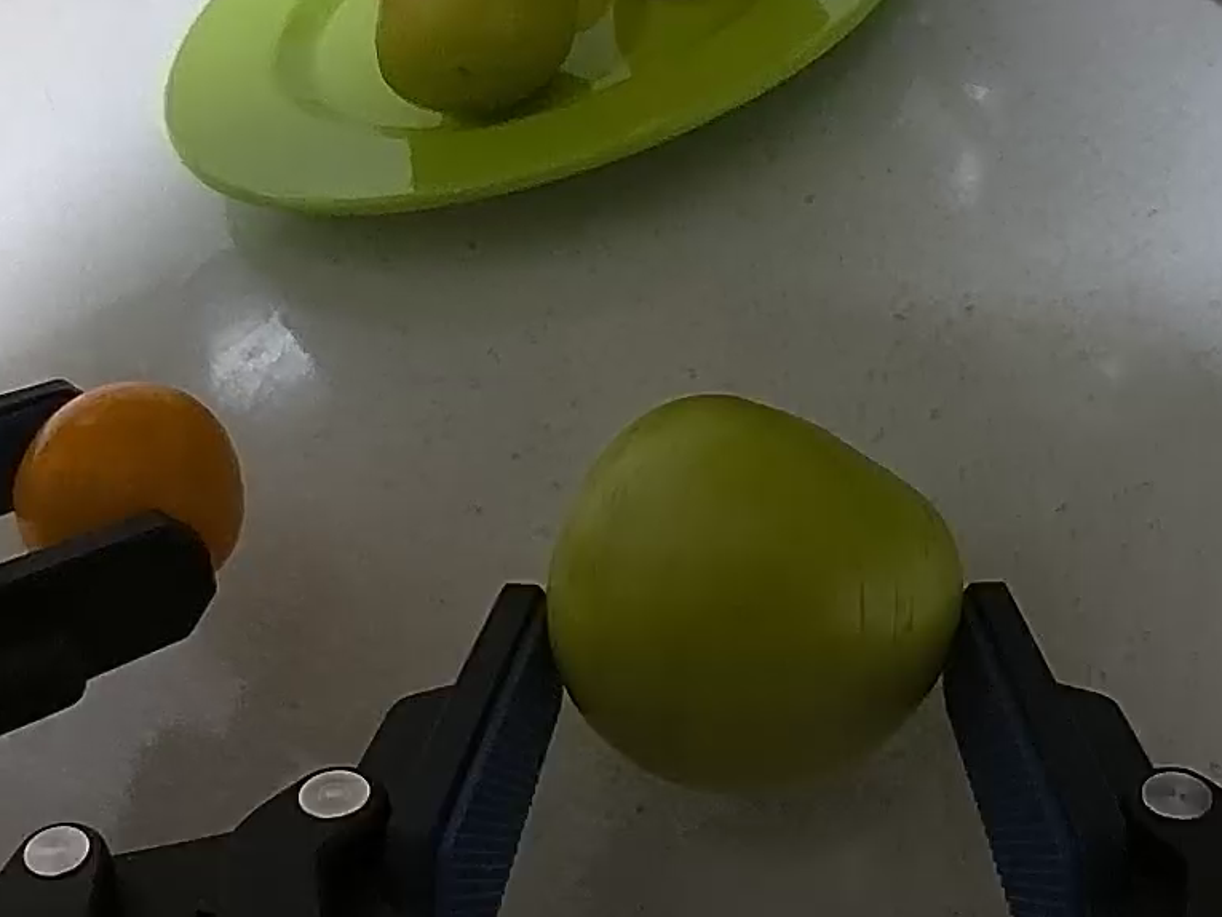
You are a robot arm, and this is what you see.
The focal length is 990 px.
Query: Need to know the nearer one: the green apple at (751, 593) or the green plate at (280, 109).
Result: It's the green apple.
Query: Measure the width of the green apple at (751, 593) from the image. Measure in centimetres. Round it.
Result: It's about 4 cm across.
